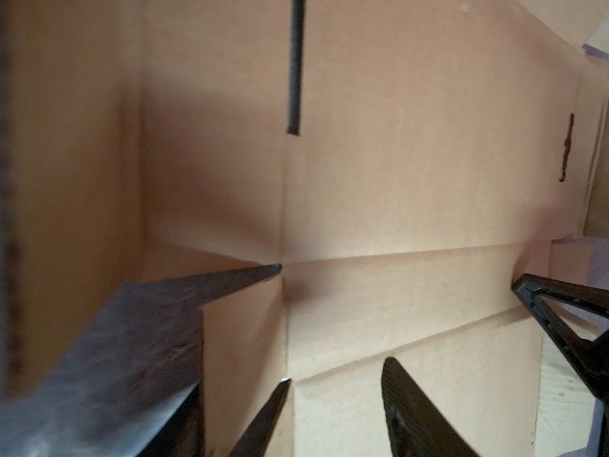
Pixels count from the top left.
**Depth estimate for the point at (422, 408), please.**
6.9 centimeters

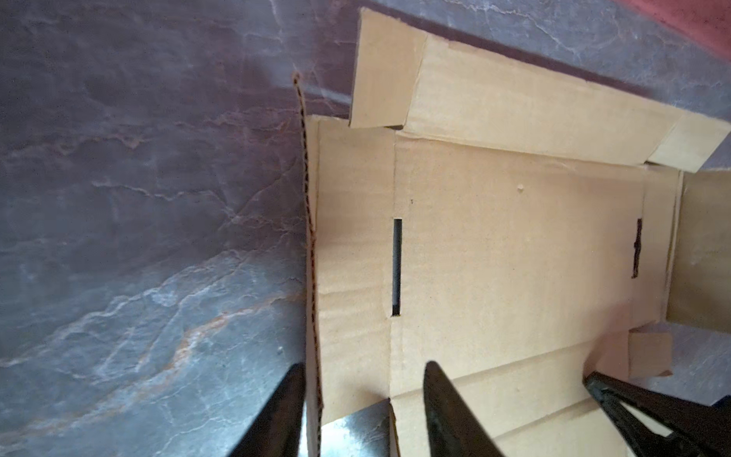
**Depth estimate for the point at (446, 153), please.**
17.2 centimeters

